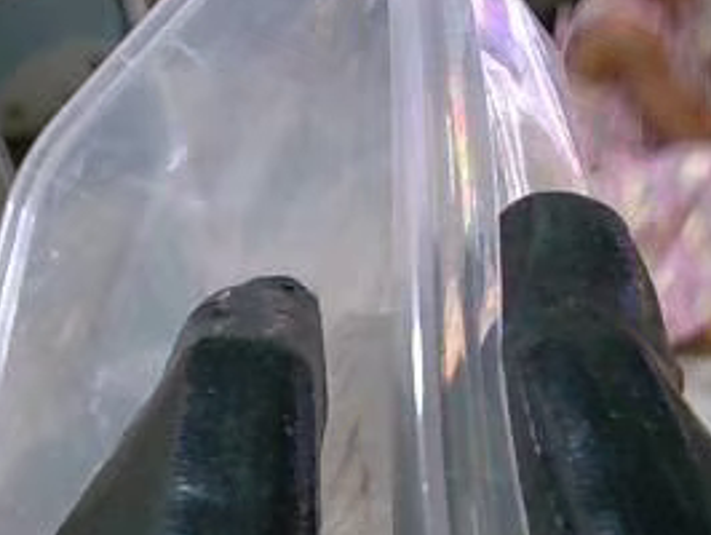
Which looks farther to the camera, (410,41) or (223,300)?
(410,41)

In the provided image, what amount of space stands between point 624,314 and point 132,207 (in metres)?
0.129

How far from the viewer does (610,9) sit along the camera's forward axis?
1212 mm

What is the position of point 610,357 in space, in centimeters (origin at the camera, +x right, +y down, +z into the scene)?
(1.7, 0.6, 7.5)

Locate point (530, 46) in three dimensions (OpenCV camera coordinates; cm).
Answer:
(2.4, -3.1, 15.2)

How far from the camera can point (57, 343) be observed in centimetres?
18.9

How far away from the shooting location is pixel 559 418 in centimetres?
7.1

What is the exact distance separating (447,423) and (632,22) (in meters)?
1.185

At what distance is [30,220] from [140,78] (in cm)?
3.3

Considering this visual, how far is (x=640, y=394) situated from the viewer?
7.2 cm

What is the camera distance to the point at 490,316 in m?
0.094

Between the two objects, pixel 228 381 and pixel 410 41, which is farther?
pixel 410 41

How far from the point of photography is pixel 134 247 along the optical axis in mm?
194

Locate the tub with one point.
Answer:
(236, 111)

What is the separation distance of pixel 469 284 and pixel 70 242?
117 millimetres

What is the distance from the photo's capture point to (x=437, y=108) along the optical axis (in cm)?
11.4

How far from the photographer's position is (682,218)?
119.5 centimetres

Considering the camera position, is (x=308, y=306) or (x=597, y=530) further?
(x=308, y=306)
